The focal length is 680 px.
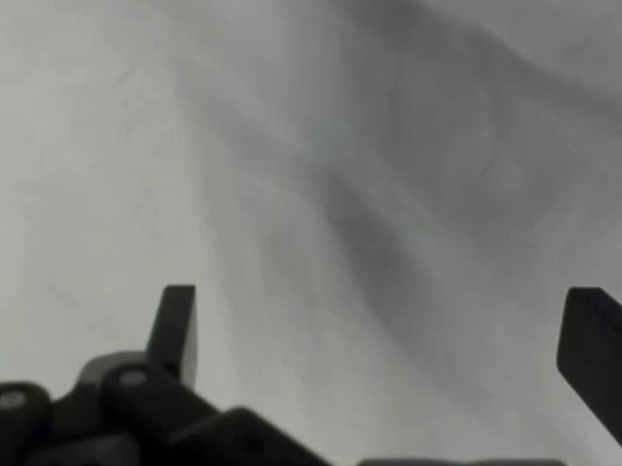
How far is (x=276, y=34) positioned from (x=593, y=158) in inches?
4.05

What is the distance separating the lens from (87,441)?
109 millimetres

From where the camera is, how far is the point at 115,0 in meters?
0.21

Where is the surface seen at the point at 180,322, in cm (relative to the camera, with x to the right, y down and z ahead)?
(-2.6, 1.8, 13.6)

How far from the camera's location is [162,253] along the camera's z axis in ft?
0.77

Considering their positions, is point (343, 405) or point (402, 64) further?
point (343, 405)

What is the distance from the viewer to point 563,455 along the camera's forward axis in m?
0.24

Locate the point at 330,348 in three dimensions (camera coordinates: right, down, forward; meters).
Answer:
(0.006, 0.039, 0.237)

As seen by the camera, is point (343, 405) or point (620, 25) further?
point (343, 405)

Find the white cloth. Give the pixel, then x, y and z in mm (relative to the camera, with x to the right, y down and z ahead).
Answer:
(6, 183), at (-107, -17, 231)

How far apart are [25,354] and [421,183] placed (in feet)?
0.51

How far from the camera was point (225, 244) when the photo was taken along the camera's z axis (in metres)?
0.23

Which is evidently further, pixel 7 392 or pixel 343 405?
pixel 343 405

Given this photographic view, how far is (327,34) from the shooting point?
210 millimetres

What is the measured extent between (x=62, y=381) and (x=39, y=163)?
8.2cm

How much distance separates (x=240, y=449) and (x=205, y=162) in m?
0.14

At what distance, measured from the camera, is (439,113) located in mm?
214

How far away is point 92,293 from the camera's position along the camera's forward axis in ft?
0.79
